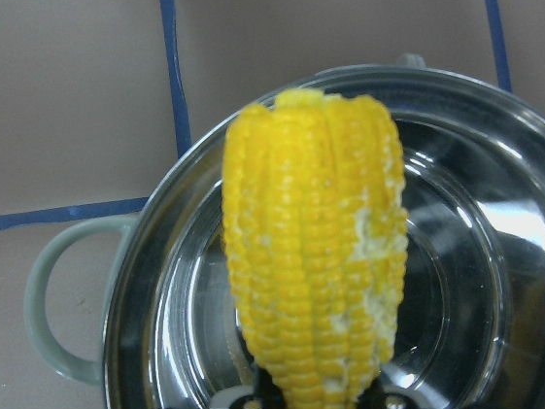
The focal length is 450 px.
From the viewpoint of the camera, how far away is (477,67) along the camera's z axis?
0.338 metres

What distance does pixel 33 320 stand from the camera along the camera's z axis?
18.9 centimetres

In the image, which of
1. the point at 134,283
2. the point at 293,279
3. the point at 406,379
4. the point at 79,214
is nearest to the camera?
the point at 293,279

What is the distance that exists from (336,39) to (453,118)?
153mm

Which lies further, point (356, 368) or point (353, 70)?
point (353, 70)

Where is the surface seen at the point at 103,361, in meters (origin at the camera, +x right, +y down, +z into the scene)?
(-0.067, 0.062, 0.178)

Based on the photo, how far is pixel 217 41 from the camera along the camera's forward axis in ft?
1.059

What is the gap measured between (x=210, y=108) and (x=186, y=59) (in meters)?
0.039

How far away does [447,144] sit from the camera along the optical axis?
22.2 centimetres

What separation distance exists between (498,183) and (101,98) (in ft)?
0.843

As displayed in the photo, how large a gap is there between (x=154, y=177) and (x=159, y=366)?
153mm

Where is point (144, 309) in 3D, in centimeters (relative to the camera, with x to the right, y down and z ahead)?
(-5.3, 4.4, 18.8)

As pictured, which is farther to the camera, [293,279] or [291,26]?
[291,26]

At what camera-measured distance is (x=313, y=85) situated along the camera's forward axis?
19.2cm

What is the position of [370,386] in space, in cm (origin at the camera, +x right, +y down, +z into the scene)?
(2.8, 5.3, 13.0)

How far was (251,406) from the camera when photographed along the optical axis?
122mm

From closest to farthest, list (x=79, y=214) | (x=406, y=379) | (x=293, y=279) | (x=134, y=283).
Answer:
(x=293, y=279) < (x=134, y=283) < (x=406, y=379) < (x=79, y=214)

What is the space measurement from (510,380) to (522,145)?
0.136 m

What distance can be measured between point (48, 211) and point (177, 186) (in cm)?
16.8

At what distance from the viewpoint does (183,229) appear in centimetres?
19.4

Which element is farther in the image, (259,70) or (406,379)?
(259,70)

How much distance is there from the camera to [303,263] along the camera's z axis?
123 mm

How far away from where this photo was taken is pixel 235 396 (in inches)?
5.00
